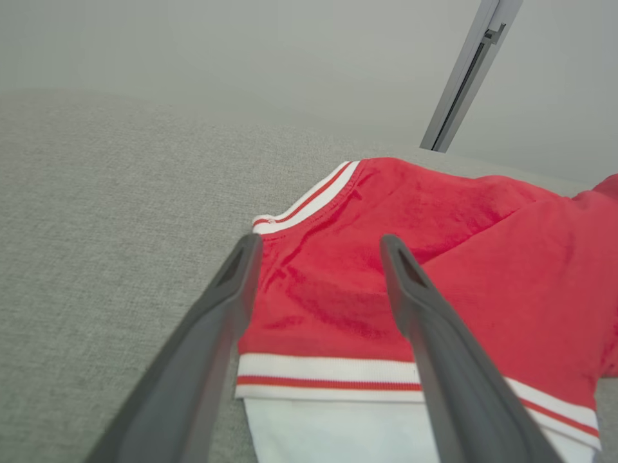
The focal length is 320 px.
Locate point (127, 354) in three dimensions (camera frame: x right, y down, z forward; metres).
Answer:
(-0.079, 0.053, 0.142)

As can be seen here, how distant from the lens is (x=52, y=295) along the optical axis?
156 millimetres

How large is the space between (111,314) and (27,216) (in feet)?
0.313

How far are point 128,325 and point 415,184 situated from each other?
0.191 metres

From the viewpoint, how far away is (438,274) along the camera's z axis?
0.181m

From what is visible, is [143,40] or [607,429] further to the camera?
[143,40]

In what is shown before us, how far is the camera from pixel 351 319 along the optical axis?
0.159 meters

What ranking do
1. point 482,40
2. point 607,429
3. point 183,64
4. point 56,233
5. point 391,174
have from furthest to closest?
1. point 183,64
2. point 482,40
3. point 391,174
4. point 56,233
5. point 607,429

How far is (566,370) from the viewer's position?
0.483ft

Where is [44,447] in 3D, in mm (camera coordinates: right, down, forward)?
(-95, 78, 115)

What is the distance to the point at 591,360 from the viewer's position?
0.496 feet

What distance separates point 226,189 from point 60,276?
0.110 m

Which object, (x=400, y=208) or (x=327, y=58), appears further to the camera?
(x=327, y=58)

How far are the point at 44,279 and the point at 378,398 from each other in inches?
6.74

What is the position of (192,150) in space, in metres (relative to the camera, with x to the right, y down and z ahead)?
(-0.098, -0.069, 0.272)

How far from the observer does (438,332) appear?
68 millimetres

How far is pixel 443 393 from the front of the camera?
60mm

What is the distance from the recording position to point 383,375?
14.4 centimetres

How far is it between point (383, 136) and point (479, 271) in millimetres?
533

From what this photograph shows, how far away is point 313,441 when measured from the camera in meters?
0.126

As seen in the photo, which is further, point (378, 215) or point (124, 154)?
point (124, 154)

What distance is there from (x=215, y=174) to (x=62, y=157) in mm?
112

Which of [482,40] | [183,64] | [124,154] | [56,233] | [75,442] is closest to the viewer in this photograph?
[75,442]
